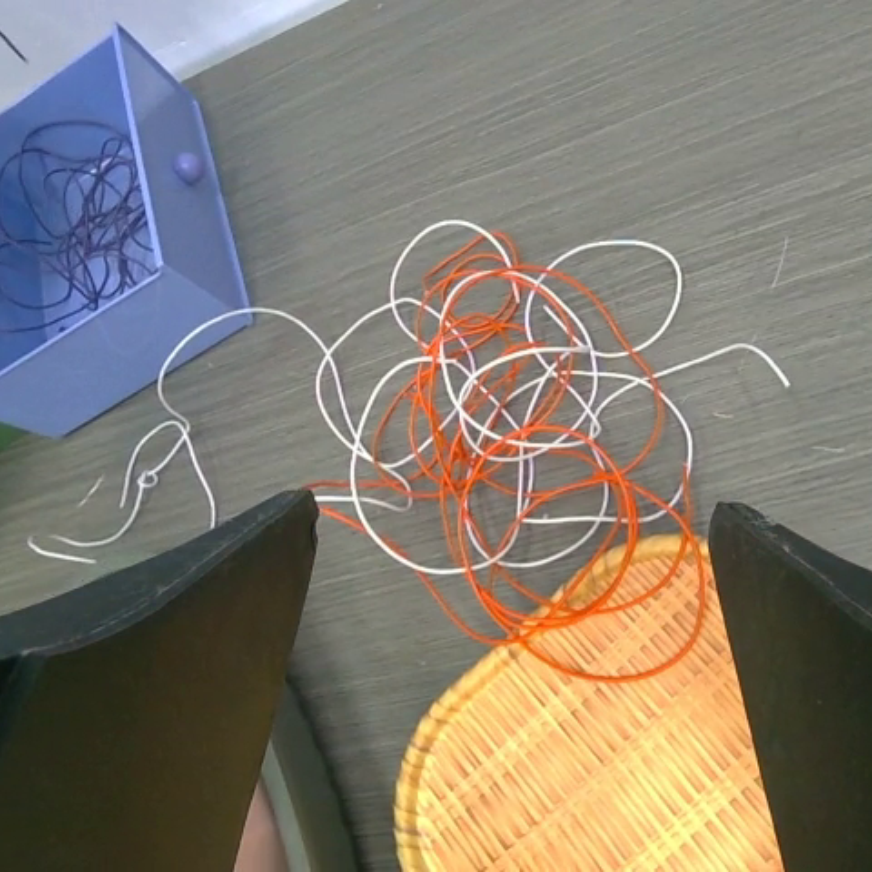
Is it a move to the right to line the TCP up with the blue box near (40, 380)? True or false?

false

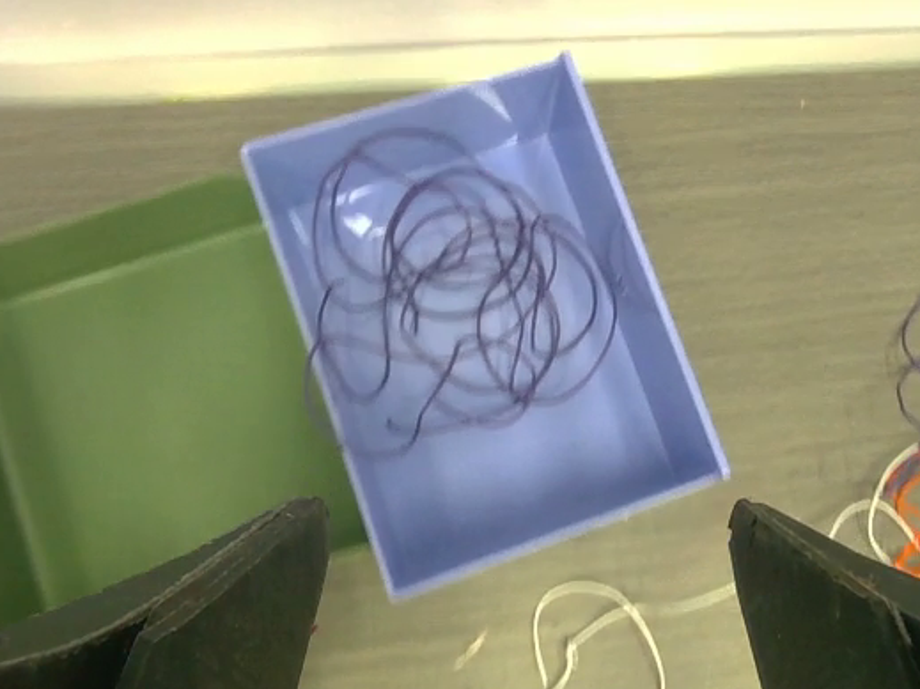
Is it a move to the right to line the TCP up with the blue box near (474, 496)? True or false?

false

